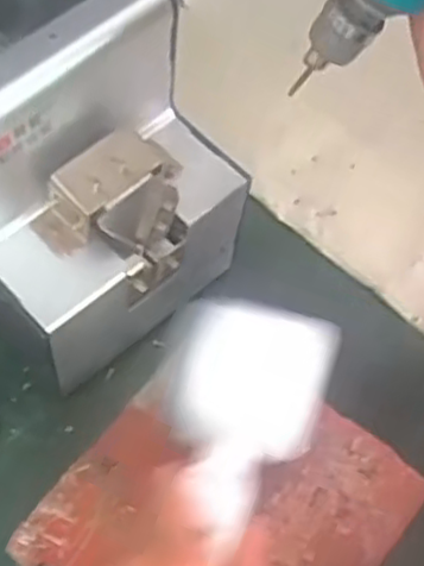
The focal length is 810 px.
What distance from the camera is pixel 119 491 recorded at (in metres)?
0.342

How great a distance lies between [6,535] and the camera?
0.369 m

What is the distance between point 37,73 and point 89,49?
2.3cm

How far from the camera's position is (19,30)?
0.419 metres

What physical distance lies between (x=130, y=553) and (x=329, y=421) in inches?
5.46

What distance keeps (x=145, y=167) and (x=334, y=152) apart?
183 millimetres

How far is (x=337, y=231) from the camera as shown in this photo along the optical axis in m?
0.481

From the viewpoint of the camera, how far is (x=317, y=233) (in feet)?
1.569

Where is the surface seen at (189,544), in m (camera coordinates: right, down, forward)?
(-0.007, 0.088, 0.266)

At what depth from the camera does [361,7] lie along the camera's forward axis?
330mm

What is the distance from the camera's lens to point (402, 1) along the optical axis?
0.316 meters

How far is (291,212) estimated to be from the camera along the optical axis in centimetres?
48.8

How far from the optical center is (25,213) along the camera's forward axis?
0.375m

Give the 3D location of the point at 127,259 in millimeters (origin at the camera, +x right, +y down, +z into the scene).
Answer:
(-38, -10, 368)

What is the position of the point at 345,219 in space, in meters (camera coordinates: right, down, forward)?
(0.075, -0.035, 0.487)
